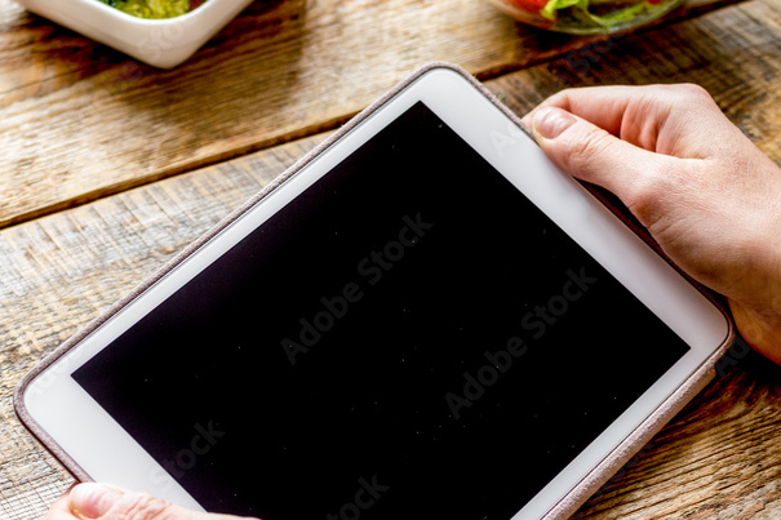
(1) Distance of the tablet computer from the lens?
A: 385.7cm B: 44.5cm C: 187.8cm D: 91.5cm
Solution: B
